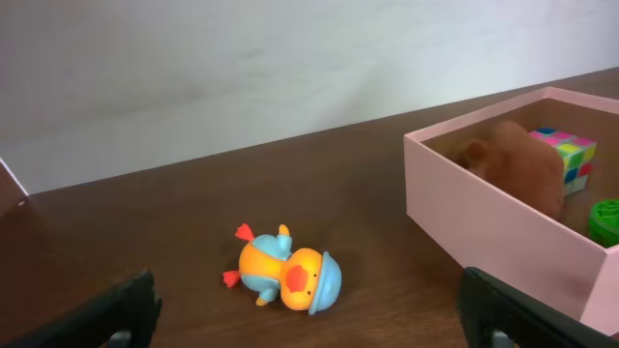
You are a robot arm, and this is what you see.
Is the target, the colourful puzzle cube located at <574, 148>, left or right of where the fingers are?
right
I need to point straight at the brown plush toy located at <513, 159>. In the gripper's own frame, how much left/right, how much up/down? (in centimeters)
right: 18 cm and down: 4 cm
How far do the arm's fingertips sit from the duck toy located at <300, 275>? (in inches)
7 in
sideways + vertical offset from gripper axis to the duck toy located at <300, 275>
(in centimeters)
left: 1 cm and down: 12 cm
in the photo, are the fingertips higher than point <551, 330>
yes
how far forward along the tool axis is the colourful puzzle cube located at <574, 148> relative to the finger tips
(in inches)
9 in
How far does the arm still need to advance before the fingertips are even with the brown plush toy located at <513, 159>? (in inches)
7 in
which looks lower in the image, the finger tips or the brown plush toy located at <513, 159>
the finger tips
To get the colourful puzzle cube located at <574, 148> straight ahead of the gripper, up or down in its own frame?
down
